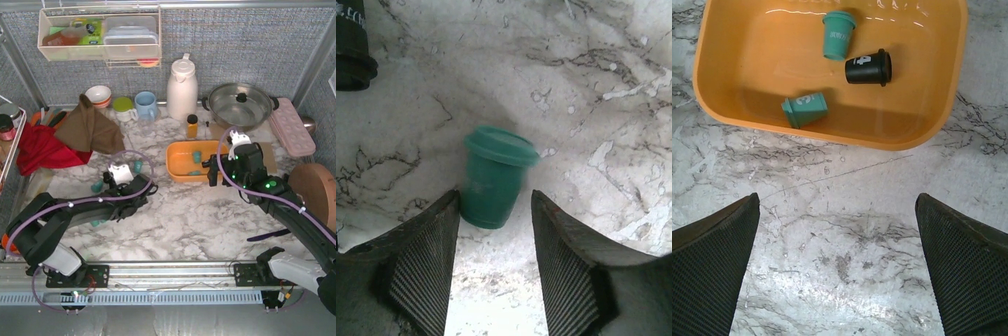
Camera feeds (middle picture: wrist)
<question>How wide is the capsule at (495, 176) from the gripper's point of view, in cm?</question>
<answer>3.0</answer>
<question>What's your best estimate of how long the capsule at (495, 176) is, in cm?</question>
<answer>5.0</answer>
